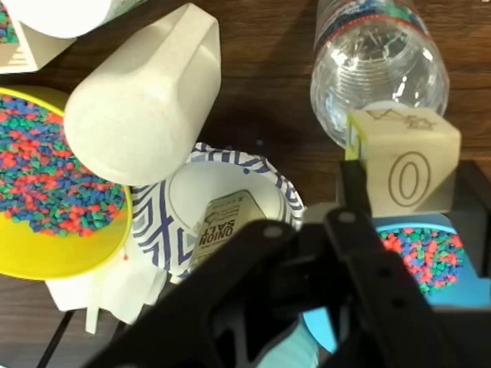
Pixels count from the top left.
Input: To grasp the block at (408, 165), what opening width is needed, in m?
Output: 0.030 m
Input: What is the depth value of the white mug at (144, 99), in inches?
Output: 11.6 in
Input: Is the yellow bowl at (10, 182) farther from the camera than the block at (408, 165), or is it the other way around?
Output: The yellow bowl
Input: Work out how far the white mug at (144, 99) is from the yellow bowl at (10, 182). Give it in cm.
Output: 21.6 cm
